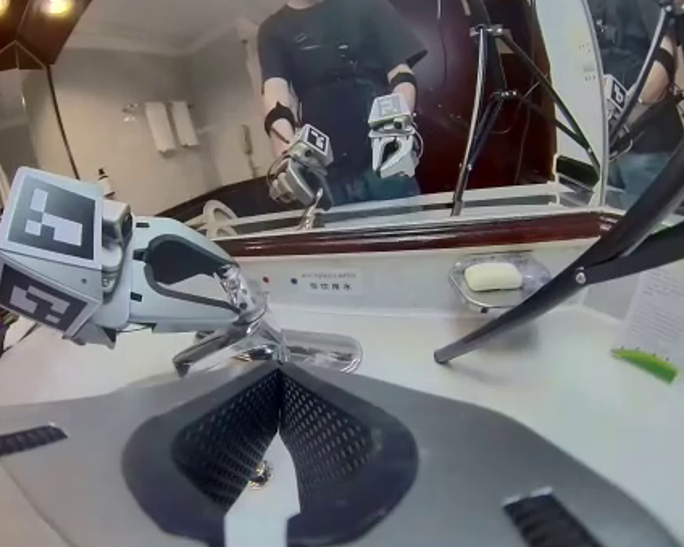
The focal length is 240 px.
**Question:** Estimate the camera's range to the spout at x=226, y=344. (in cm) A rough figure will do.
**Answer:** 25

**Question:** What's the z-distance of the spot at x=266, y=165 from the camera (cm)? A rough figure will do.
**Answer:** 173

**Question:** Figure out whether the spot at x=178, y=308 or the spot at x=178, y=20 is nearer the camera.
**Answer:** spot at x=178, y=308

